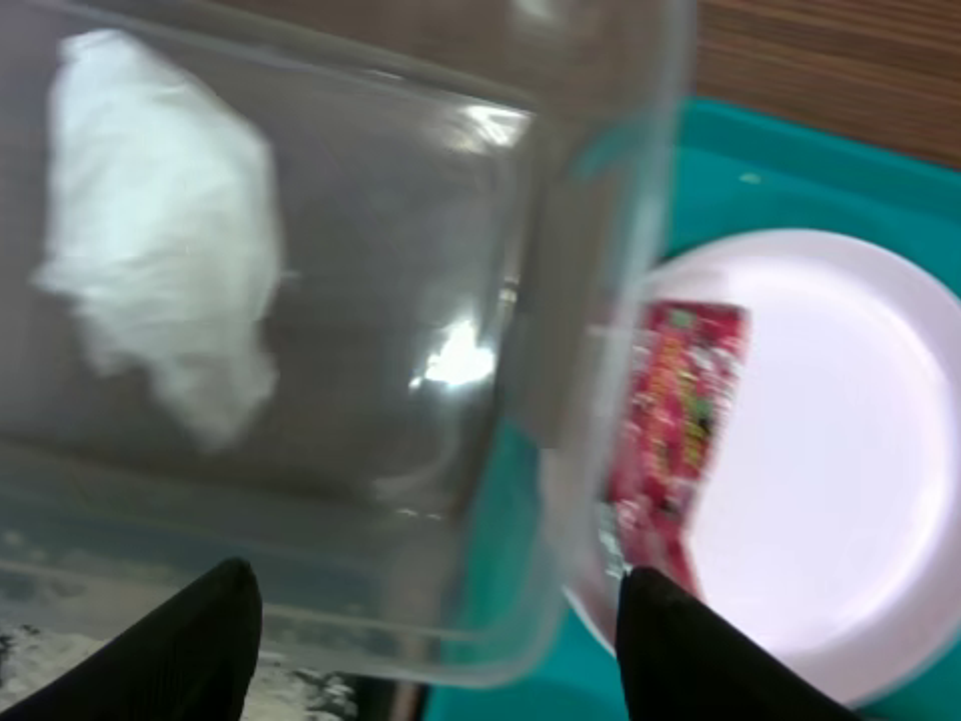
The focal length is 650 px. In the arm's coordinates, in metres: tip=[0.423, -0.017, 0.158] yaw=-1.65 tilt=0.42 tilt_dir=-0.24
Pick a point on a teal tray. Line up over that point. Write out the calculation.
Teal tray: pixel (771, 173)
Where the gripper would land: (409, 434)
Gap right in the picture ~ 0.141 m
Gap up in the picture ~ 0.104 m
Picture right, in the arm's axes = (cos(yaw), sin(yaw)) = (cos(-1.65), sin(-1.65)) = (-0.079, -0.997)
Picture up, in the arm's axes = (-sin(yaw), cos(yaw)) = (0.997, -0.079)
Move = gap right * picture right + gap up * picture up = 0.141 * (-0.079, -0.997) + 0.104 * (0.997, -0.079) = (0.093, -0.149) m
Goal = tip + move = (0.423, -0.017) + (0.093, -0.149) = (0.516, -0.166) m
Distance to move = sqrt(0.093**2 + (-0.149)**2) = 0.176 m
Lined up before moving (within 0.02 m)? 0.176 >= 0.02, so no
